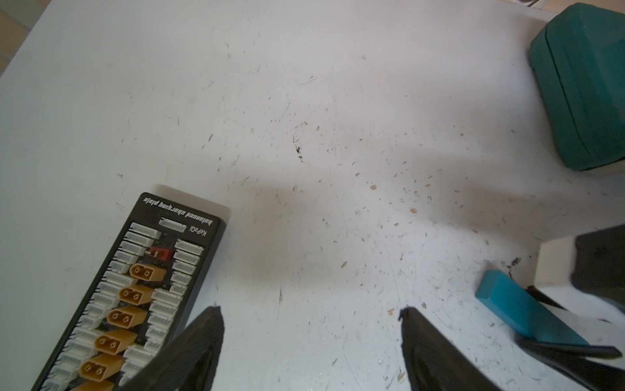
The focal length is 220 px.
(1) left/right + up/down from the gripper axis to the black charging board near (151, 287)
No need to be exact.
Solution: 5 in left / 2 in down.
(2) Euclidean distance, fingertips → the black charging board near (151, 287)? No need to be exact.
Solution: 5 in.
